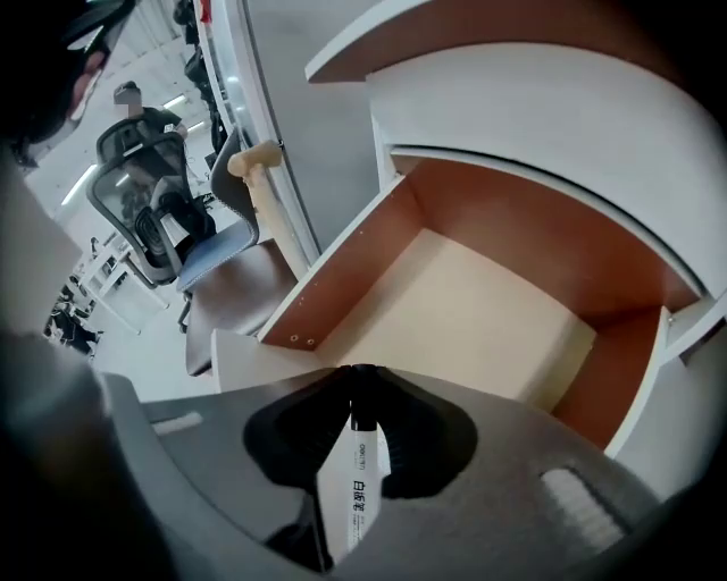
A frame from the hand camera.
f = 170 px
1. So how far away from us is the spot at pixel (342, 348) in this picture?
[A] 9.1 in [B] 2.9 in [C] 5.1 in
[A] 9.1 in
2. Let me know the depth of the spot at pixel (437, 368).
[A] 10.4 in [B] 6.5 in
[B] 6.5 in
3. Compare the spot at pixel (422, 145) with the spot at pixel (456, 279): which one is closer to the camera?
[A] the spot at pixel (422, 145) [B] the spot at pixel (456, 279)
[A] the spot at pixel (422, 145)
